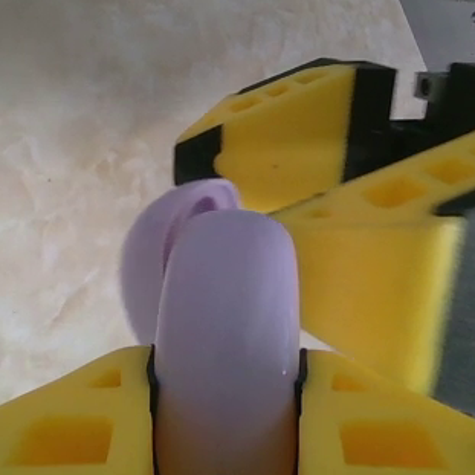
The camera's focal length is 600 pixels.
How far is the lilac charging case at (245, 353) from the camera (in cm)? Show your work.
True size ≈ 1.9 cm
Edges: (155, 353), (298, 353)
Size in pixels = 298 - 155 = 143 px
Depth = focal length × true size / size in pixels = 600 × 1.9 / 143 = 8.0 cm
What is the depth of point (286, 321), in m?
0.080
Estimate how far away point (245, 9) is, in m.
0.378
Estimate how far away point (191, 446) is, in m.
0.076
